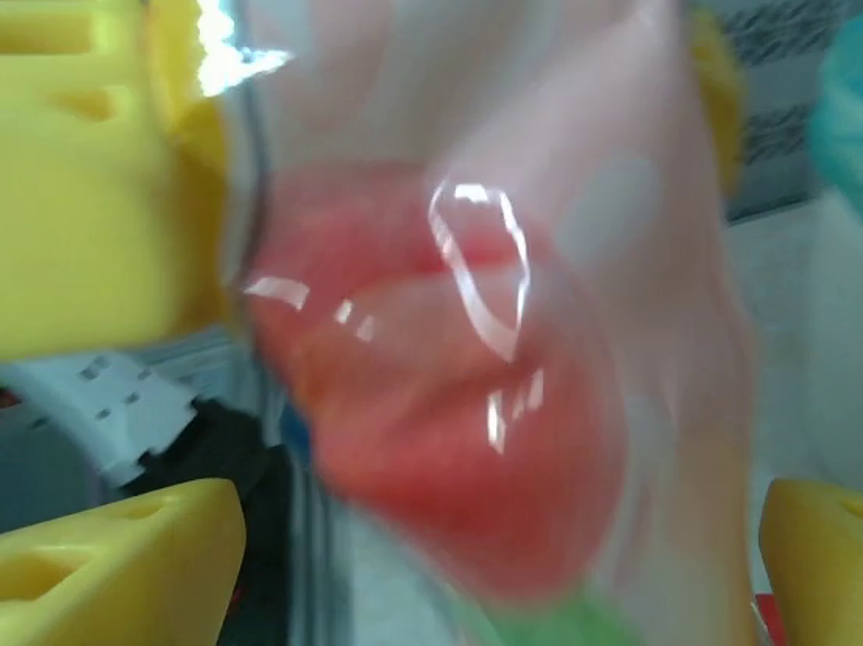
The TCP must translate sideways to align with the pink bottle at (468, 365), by 0.003m to the left.
